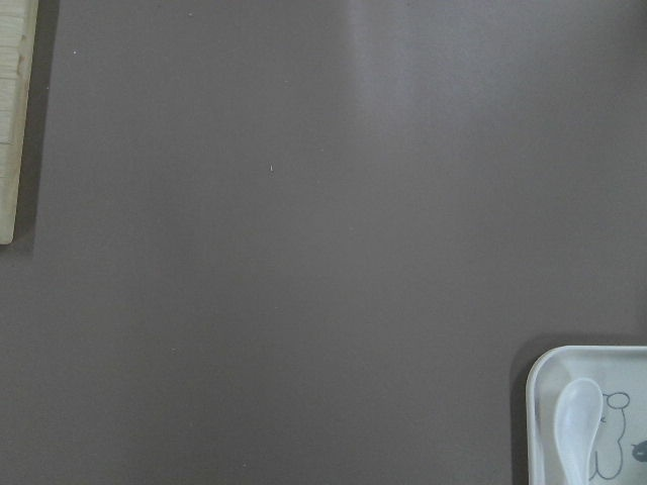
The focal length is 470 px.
lens-to-point at x=535, y=313 distance: 0.357 m.
the point at x=156, y=122 z distance from camera: 0.335 m.
depth to the point at x=575, y=183: 0.376 m.
